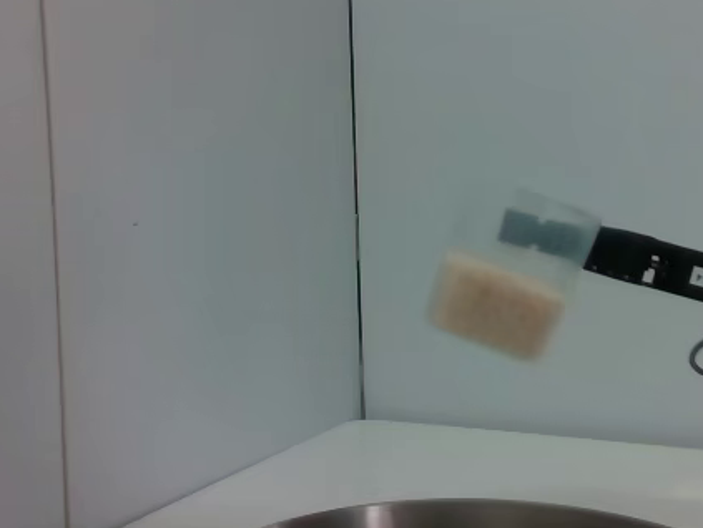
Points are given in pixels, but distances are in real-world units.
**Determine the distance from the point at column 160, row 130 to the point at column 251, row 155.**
Approximately 11.6 centimetres.

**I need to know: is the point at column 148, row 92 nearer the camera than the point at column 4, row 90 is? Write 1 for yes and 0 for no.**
0

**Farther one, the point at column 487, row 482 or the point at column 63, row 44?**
The point at column 487, row 482, it's more distant.

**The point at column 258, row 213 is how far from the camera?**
Around 83.7 centimetres.

